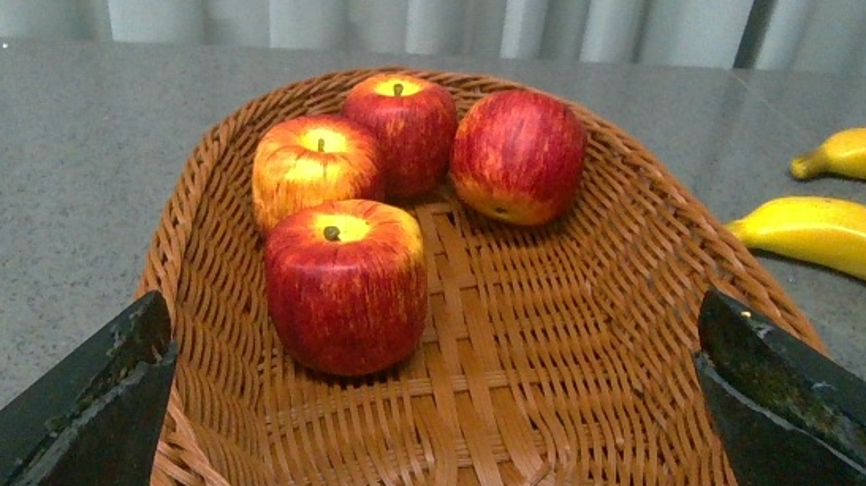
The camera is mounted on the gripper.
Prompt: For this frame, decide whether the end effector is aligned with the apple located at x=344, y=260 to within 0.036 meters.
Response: No.

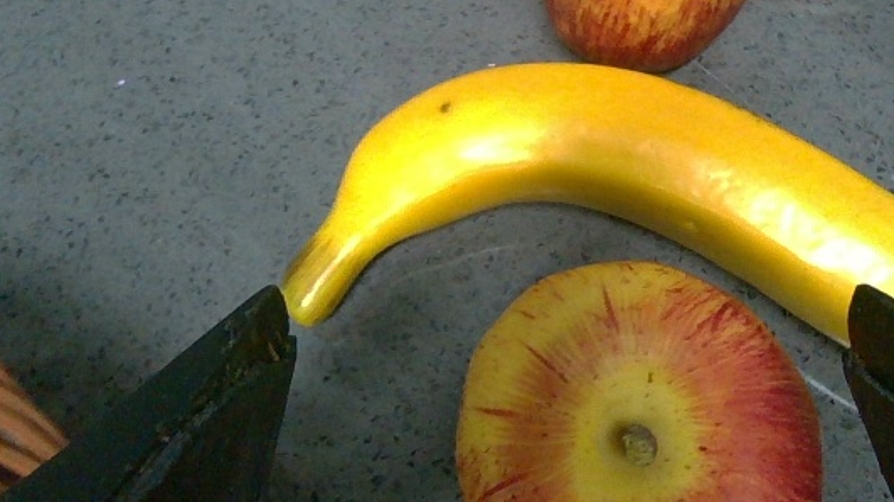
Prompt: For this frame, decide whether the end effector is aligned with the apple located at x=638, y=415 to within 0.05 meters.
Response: Yes.

